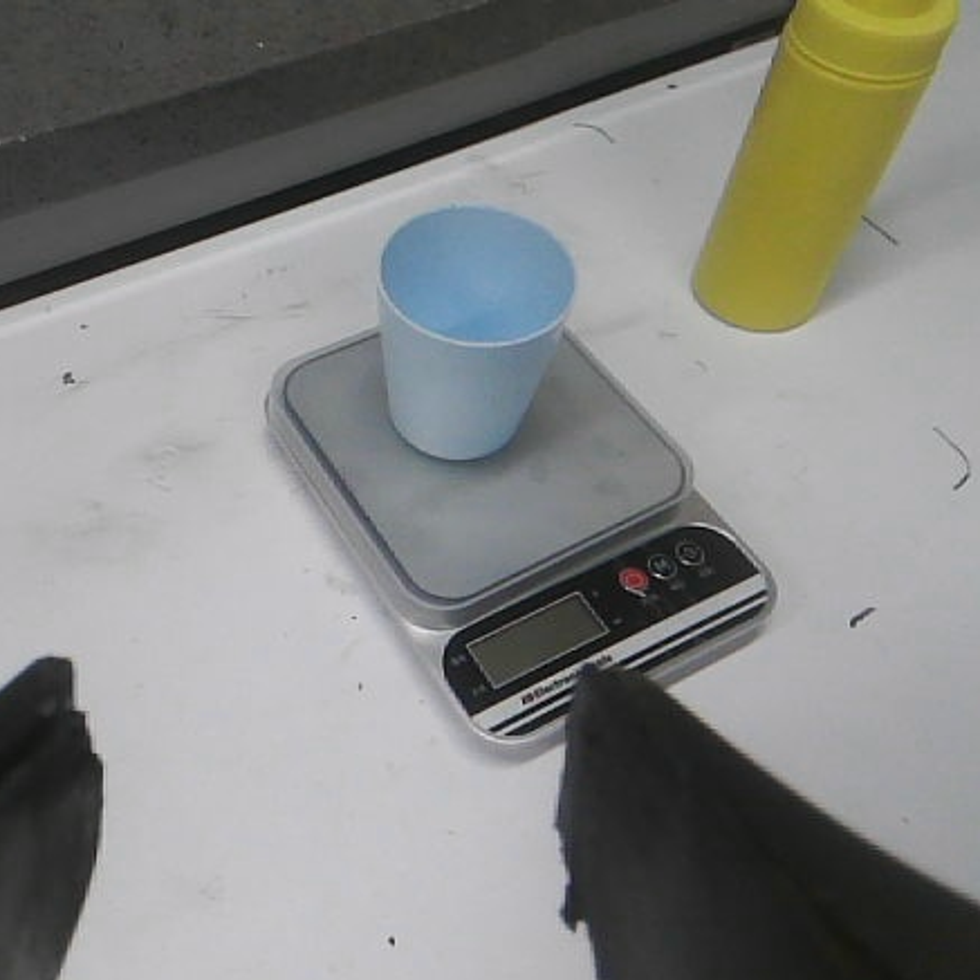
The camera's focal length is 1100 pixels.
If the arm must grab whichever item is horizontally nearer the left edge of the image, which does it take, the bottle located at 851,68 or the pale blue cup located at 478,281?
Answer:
the pale blue cup
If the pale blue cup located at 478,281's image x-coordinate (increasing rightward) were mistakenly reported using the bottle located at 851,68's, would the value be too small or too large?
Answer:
too large
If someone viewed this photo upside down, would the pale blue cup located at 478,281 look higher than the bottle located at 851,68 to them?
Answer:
yes
